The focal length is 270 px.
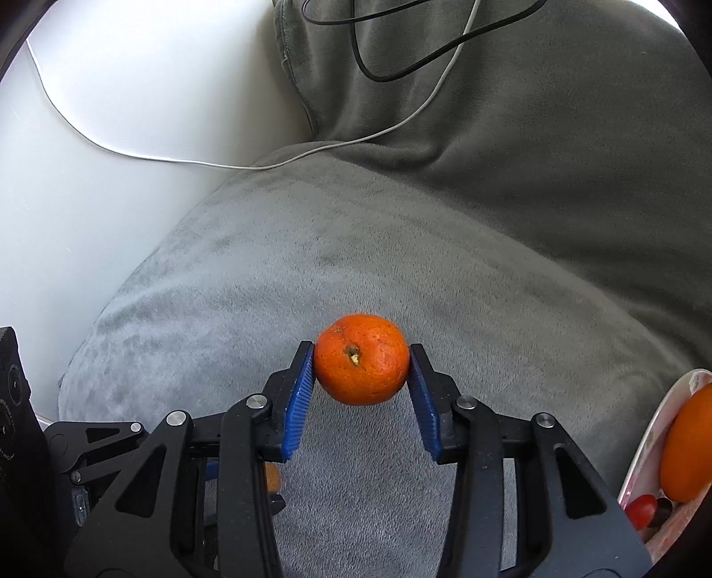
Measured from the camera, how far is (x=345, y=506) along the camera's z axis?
103mm

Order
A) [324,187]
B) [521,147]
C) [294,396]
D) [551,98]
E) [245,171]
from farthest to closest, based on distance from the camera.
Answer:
[245,171]
[324,187]
[521,147]
[551,98]
[294,396]

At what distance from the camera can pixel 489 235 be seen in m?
0.172

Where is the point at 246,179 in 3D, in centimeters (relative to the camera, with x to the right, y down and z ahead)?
(-12.2, -11.1, 26.9)

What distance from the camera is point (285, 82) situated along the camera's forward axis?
25.3cm

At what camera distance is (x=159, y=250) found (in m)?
0.236

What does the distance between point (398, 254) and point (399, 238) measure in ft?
0.045

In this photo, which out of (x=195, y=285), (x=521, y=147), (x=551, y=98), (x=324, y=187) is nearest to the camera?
(x=551, y=98)

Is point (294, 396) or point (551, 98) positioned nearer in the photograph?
point (294, 396)

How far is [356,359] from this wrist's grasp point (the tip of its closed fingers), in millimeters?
28

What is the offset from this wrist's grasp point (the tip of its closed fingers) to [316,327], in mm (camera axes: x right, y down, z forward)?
(-26, -8, 32)

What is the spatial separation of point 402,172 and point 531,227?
12.7 cm

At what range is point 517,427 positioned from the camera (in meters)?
0.066

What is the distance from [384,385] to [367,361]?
12mm

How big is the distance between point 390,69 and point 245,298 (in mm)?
213

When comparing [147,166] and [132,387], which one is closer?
[132,387]

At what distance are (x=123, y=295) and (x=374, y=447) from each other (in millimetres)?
283

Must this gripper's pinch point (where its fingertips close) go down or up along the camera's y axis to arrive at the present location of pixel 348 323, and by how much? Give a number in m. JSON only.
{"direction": "up", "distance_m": 0.018}

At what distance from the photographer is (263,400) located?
78 mm

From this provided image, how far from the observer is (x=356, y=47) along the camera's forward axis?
0.462 ft

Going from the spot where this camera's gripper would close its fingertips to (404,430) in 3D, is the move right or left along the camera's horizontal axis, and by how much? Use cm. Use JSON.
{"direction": "right", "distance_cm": 2.2}

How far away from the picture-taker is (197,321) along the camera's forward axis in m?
0.180

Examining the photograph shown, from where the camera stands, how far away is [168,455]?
0.048 meters

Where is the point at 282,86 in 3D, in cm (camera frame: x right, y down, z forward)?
(-8.9, -22.9, 25.4)

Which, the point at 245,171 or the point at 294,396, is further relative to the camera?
the point at 245,171

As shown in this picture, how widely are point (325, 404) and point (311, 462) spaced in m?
0.034

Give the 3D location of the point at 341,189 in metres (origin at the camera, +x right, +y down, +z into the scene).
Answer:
(-0.014, -0.078, 0.225)
